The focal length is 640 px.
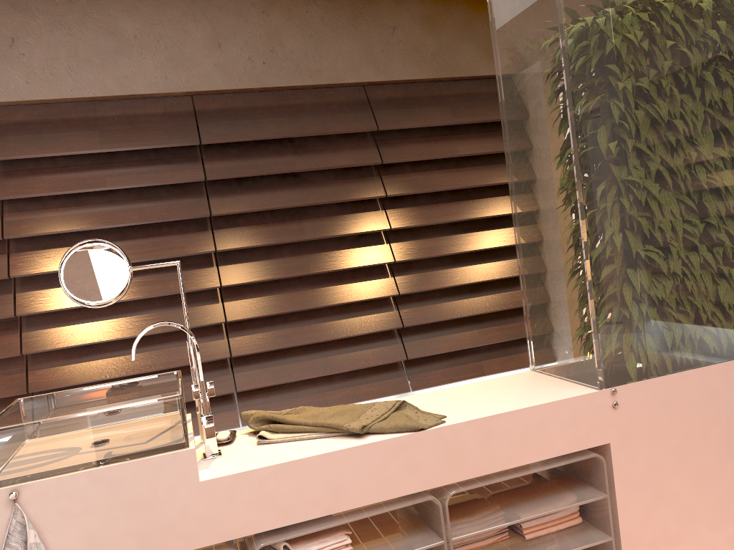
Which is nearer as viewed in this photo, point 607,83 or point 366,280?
point 607,83

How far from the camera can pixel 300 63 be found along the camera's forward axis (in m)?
3.54

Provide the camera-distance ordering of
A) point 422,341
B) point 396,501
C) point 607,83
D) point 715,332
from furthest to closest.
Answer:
point 422,341, point 715,332, point 607,83, point 396,501

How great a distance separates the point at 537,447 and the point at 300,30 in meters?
2.72

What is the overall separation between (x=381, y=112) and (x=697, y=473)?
251 centimetres

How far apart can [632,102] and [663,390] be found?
817mm

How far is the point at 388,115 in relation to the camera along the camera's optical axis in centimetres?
365

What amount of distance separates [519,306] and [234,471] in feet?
8.92

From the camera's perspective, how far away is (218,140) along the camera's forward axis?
11.0 ft

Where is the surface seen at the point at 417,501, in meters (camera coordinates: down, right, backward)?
(0.57, 0.13, -1.59)

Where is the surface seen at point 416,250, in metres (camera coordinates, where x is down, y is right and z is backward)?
(-0.14, 0.29, -3.70)

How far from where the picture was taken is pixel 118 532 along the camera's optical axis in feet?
4.55

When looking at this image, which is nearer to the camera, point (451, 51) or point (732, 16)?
point (732, 16)

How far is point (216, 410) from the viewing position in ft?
11.2

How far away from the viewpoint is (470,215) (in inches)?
149

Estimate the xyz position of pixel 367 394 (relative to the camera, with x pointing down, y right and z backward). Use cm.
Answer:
(68, 0, -361)

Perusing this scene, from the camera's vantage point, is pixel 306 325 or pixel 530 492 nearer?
pixel 530 492

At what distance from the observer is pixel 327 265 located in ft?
11.6

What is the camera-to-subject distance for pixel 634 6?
1755mm

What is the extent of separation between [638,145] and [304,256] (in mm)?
2101

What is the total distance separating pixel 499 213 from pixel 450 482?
246 cm

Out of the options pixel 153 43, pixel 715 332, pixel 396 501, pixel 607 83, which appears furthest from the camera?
pixel 153 43

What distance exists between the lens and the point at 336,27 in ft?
11.8
